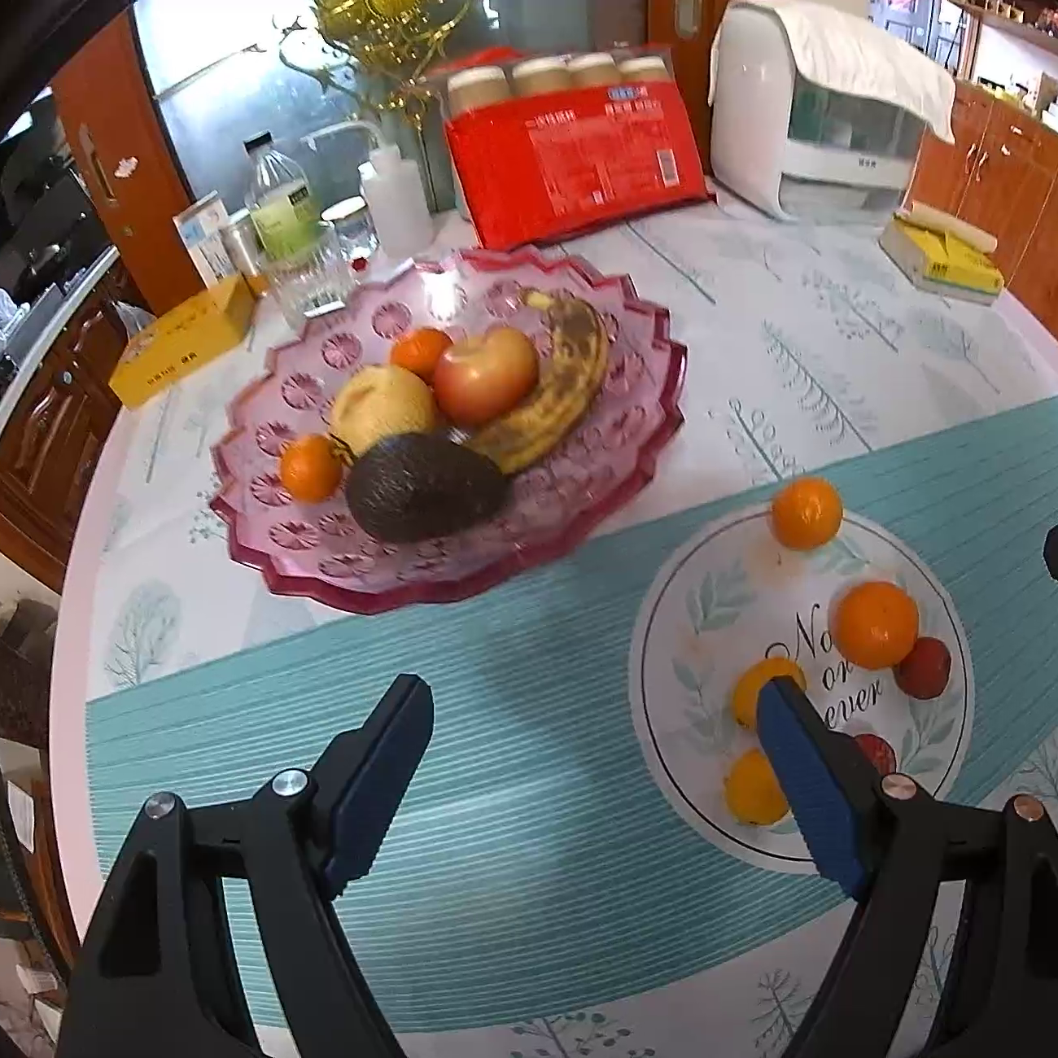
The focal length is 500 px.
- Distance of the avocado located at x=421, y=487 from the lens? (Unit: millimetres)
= 223
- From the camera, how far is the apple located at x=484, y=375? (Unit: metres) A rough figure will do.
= 0.26
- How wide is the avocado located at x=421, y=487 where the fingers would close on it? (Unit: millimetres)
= 53
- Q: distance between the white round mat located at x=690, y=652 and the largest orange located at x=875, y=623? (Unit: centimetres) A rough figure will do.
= 9
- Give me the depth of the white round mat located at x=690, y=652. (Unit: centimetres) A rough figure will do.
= 24
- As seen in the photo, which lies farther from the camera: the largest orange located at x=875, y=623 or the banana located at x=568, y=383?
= banana
